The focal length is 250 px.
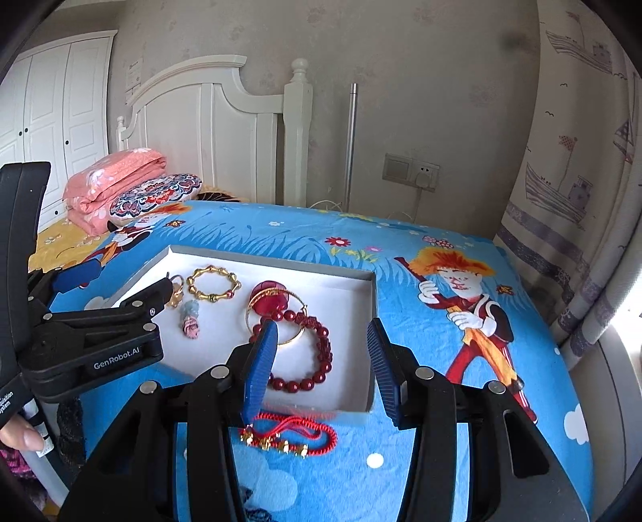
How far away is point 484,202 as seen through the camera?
0.641 metres

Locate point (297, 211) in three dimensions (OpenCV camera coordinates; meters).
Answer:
(-0.053, -0.111, 0.497)

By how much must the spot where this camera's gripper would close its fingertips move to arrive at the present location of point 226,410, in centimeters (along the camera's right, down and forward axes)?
(-3.1, 0.8, -6.6)

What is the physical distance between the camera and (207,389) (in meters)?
0.066

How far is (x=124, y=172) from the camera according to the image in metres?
0.813

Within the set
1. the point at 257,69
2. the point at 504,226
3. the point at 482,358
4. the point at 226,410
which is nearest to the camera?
the point at 226,410

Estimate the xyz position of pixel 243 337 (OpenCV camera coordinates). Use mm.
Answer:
(-78, 71, 228)

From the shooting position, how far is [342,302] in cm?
27.6

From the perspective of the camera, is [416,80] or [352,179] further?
[352,179]

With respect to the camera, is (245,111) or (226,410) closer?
(226,410)

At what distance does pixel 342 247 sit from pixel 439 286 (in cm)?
16.2

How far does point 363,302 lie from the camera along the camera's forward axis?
276 millimetres

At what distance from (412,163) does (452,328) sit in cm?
59.6

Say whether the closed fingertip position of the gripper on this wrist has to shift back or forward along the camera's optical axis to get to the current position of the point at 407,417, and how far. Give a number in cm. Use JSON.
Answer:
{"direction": "back", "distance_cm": 6.6}

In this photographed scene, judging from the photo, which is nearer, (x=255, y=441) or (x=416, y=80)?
(x=255, y=441)

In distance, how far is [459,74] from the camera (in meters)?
0.481

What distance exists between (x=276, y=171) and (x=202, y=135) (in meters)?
0.417

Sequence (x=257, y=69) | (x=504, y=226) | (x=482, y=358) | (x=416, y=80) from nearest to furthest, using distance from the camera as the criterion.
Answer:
(x=482, y=358)
(x=504, y=226)
(x=416, y=80)
(x=257, y=69)

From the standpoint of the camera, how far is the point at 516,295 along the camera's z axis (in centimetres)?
30.5

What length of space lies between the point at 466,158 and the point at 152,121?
148.9 cm

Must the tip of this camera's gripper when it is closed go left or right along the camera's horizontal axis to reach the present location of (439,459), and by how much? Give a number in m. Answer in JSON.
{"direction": "right", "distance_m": 0.027}

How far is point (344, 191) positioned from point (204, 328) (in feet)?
2.013

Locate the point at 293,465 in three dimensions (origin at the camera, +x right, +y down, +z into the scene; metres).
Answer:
(-0.021, 0.142, 0.132)

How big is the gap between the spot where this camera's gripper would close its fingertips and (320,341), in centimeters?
9.3

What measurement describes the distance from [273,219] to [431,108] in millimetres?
574

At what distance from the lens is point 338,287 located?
0.962 feet

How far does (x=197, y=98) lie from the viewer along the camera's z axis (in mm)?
789
